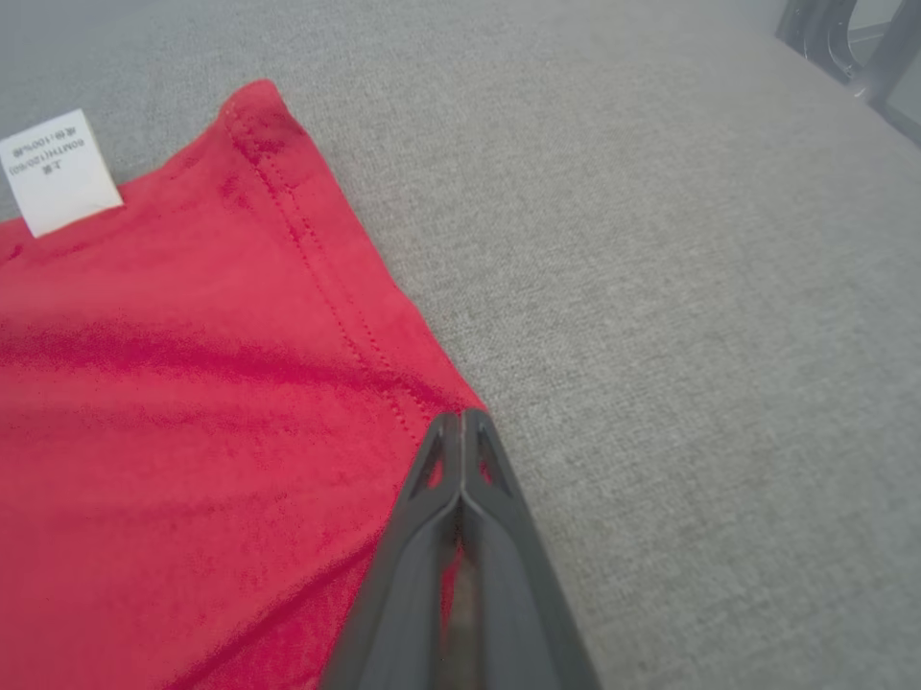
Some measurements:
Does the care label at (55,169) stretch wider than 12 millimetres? Yes
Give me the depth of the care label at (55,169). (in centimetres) 13.3
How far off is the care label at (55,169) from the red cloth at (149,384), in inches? 3.1
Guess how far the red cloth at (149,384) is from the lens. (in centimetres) 10.9
